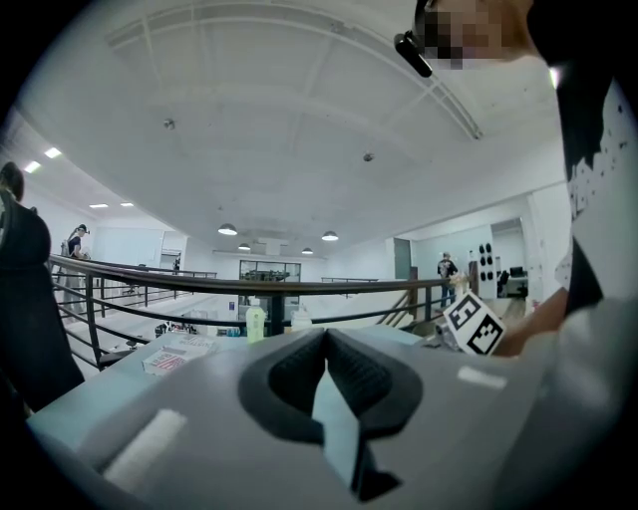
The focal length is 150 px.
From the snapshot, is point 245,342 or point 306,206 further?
point 306,206

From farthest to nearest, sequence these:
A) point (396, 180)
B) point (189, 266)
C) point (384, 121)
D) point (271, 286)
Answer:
point (189, 266) > point (396, 180) > point (384, 121) > point (271, 286)

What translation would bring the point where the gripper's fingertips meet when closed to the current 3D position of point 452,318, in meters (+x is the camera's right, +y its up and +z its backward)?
(0.203, -0.051, -0.083)

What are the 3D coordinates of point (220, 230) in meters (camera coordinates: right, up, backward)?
(-2.774, 0.653, -3.616)

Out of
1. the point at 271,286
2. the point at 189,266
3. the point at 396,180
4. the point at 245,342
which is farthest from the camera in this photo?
the point at 189,266

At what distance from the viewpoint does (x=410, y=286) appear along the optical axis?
119.0 cm

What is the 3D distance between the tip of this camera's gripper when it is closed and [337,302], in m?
6.854

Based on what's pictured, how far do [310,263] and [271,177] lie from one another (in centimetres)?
421.0

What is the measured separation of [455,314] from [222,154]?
13.707ft

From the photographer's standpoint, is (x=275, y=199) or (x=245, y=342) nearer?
(x=245, y=342)

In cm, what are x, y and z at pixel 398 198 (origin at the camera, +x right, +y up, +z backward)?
(204.1, 152.7, -373.7)

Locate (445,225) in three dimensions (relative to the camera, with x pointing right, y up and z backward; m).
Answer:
(3.540, 0.845, -3.661)

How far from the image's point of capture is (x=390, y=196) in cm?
399.3

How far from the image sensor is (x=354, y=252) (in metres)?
5.836

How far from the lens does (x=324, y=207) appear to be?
5260 mm

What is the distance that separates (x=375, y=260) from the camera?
502.1cm

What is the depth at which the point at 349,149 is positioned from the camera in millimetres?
2836

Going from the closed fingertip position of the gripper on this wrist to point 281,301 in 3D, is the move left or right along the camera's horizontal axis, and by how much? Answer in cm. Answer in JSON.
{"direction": "left", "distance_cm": 24.5}

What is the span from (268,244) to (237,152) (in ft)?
13.850

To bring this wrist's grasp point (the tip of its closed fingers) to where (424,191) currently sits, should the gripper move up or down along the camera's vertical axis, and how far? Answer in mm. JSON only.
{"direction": "up", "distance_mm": 1534}

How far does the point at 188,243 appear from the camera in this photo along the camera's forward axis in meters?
4.430

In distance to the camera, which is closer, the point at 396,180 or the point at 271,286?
the point at 271,286

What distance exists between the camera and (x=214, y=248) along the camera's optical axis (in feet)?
19.857

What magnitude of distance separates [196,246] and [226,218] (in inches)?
66.02

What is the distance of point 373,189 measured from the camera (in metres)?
4.258

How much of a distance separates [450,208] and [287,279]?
6.233 m

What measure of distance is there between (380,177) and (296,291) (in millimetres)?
4049
